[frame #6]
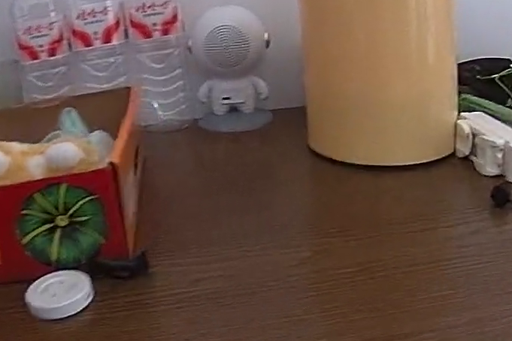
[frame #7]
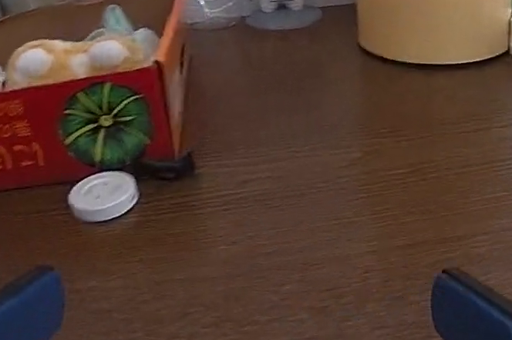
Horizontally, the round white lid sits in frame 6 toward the left.
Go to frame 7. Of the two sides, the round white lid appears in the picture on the left.
